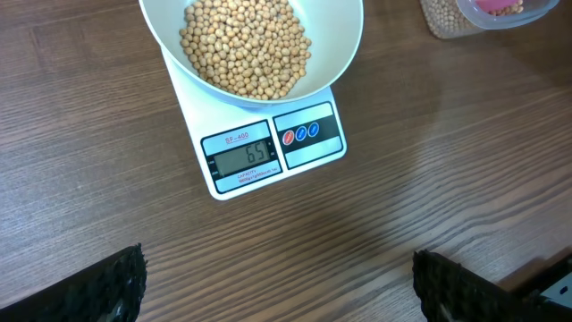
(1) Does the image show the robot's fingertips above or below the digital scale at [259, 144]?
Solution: Below
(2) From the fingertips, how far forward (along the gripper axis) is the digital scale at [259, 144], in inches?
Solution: 7.6 in
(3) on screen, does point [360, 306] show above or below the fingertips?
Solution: Below
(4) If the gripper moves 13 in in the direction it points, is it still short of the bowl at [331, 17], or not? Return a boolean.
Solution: False
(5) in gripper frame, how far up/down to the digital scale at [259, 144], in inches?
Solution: 1.5 in down
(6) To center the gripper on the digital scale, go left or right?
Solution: Left
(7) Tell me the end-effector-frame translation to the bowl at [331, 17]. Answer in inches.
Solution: 1.6 in right / 2.9 in up / 9.0 in forward
